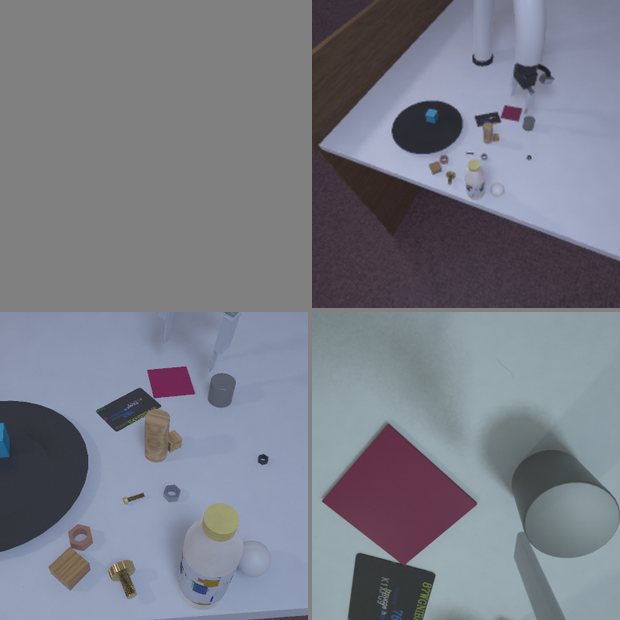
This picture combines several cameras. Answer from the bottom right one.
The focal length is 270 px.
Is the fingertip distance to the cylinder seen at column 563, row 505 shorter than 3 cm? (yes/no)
No.
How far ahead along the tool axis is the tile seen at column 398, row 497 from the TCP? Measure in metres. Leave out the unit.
0.054
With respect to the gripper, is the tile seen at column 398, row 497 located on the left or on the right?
left
